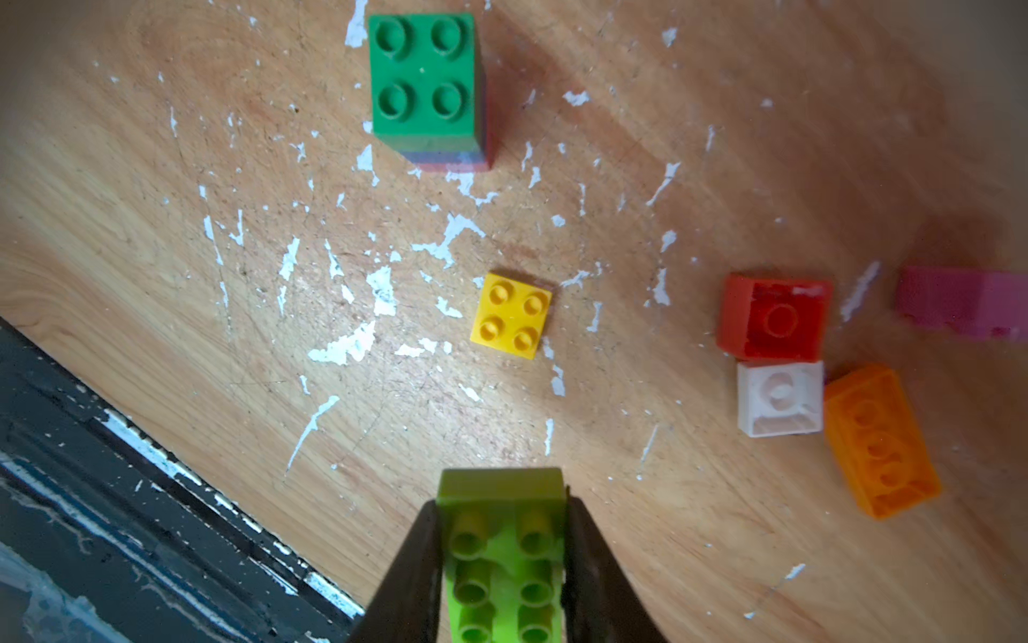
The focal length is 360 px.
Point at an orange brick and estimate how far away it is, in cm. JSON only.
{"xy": [872, 432], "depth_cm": 16.6}
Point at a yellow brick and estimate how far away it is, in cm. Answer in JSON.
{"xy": [512, 304], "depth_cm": 16.7}
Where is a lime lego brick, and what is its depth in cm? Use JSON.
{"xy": [501, 507], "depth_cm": 8.7}
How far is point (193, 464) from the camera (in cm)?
19.9
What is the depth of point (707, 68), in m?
0.155
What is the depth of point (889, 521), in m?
0.186
